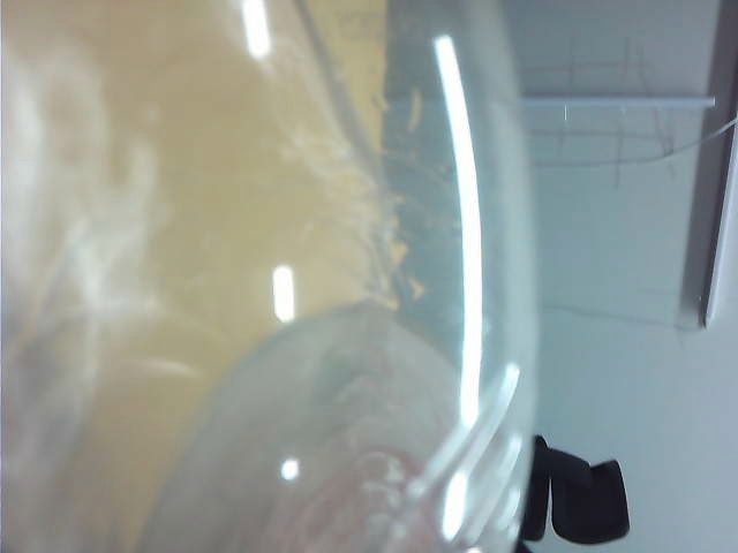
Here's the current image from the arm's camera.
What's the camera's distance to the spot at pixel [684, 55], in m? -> 1.40 m
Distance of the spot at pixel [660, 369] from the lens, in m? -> 1.56 m
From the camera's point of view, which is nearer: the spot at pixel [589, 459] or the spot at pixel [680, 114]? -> the spot at pixel [680, 114]
